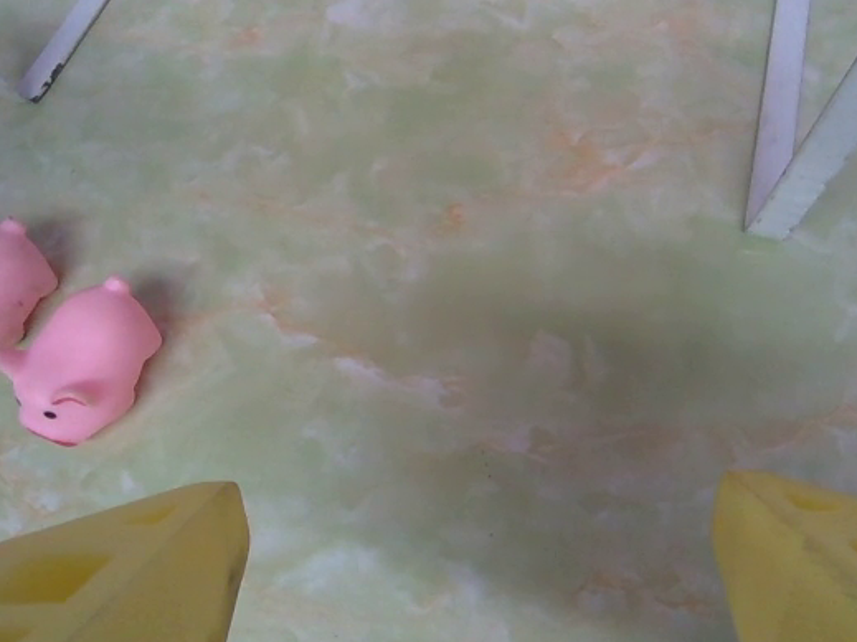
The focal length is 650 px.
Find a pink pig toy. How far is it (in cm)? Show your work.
Pixel: (75, 378)
Edge pixels: (50, 318), (118, 418)
Size in the image = √((118 - 50)² + (418 - 318)²) = 121 px
Physical size ≈ 3.5 cm
Distance = focal length · physical size / size in the image = 650 · 3.5 / 121 = 18.8 cm
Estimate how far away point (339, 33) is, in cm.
25.7
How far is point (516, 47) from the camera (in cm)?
24.7
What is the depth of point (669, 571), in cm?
16.7
